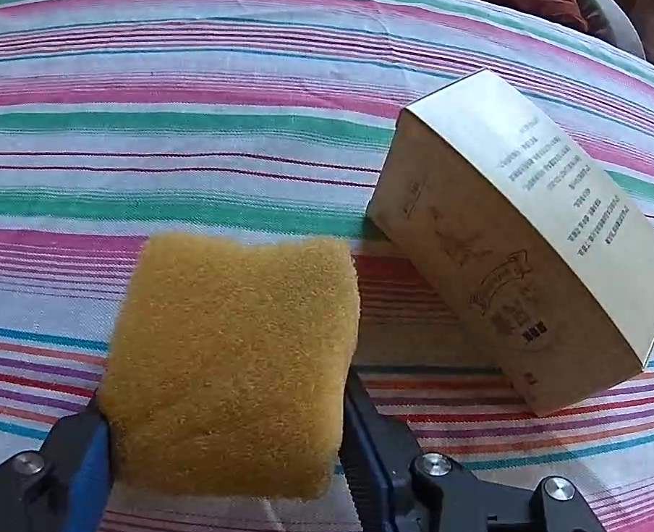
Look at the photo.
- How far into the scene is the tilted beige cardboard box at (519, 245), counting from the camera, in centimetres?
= 11.0
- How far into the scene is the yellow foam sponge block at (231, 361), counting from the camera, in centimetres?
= 9.0
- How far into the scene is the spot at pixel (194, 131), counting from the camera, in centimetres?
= 16.6
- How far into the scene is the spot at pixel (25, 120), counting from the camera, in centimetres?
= 15.6
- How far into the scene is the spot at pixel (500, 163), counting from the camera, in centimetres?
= 11.2
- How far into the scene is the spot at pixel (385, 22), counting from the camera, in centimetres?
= 22.9
